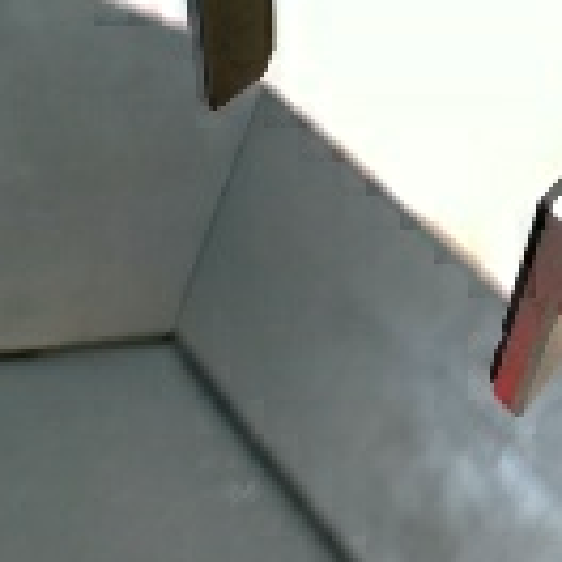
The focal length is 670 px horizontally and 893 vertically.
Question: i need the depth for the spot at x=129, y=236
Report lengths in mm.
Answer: Approx. 533 millimetres.

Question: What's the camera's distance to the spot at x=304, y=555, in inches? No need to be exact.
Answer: Approx. 17 inches.

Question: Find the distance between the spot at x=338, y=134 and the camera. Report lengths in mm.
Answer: Approx. 683 millimetres.

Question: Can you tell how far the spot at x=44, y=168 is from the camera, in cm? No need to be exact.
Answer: Approx. 48 centimetres.

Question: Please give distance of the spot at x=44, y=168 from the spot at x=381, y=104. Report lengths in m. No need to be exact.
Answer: Approx. 0.32 metres.

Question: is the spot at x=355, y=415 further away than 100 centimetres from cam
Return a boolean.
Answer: False

